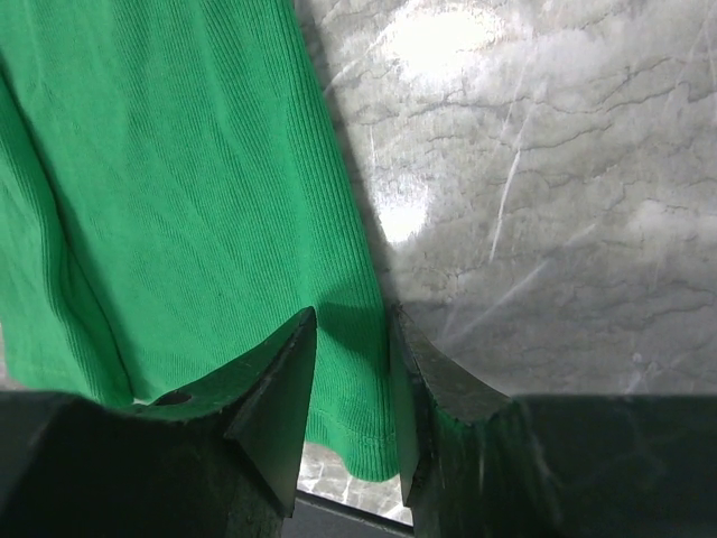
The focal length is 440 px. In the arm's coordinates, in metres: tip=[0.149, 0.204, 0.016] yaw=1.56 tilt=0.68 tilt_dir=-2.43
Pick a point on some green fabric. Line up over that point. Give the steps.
Green fabric: at (177, 207)
Going straight down, the gripper lands at: (351, 321)
Gap right in the picture ~ -0.083 m
Gap up in the picture ~ 0.028 m
Picture right, in the arm's axes = (cos(yaw), sin(yaw)) = (cos(1.56), sin(1.56)) = (0.011, 1.000)
Picture up, in the arm's axes = (-sin(yaw), cos(yaw)) = (-1.000, 0.011)
Move = gap right * picture right + gap up * picture up = -0.083 * (0.011, 1.000) + 0.028 * (-1.000, 0.011) = (-0.029, -0.083) m
New position = tip + move = (0.149, 0.204) + (-0.029, -0.083) = (0.120, 0.121) m
Length of the move = sqrt((-0.029)**2 + (-0.083)**2) = 0.088 m
Already lined up (within 0.02 m)? 0.088 >= 0.02, so no
